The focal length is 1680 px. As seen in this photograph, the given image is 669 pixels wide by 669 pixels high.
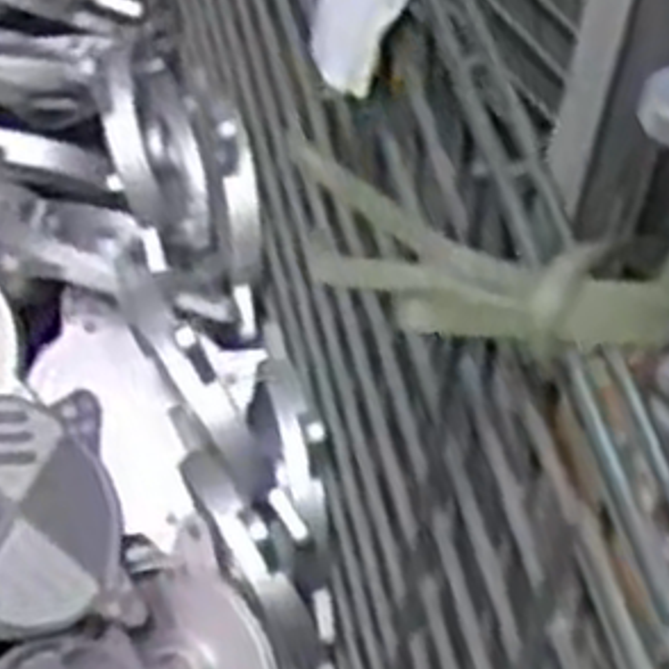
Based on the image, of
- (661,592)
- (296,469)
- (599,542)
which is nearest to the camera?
(661,592)

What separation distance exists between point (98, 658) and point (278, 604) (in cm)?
10.8

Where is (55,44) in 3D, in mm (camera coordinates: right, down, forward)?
(-190, -197, 1132)

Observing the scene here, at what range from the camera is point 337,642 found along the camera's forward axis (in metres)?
0.926

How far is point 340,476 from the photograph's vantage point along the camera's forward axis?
880mm

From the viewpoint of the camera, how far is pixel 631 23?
483 mm

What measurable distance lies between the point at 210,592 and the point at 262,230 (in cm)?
22.0

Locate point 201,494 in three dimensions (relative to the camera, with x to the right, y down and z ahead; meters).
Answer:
(-0.073, 0.088, 0.916)

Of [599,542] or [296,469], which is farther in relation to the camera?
[296,469]

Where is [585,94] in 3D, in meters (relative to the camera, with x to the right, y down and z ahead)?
(0.074, -0.071, 0.504)

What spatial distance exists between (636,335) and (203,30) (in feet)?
2.837

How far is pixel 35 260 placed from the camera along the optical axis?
95.8cm

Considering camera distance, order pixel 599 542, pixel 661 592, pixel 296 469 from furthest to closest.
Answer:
pixel 296 469 → pixel 599 542 → pixel 661 592

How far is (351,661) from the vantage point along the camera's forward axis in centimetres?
92.2

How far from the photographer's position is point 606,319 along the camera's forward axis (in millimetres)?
475

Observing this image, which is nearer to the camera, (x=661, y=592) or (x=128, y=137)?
(x=661, y=592)

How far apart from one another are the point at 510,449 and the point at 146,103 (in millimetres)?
547

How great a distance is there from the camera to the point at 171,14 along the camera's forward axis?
1330mm

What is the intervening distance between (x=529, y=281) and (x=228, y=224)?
0.587 metres

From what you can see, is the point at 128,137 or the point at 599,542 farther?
the point at 128,137

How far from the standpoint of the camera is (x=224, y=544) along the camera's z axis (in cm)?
91.5

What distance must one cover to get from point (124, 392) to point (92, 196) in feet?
0.437

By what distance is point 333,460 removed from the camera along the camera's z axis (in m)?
0.884
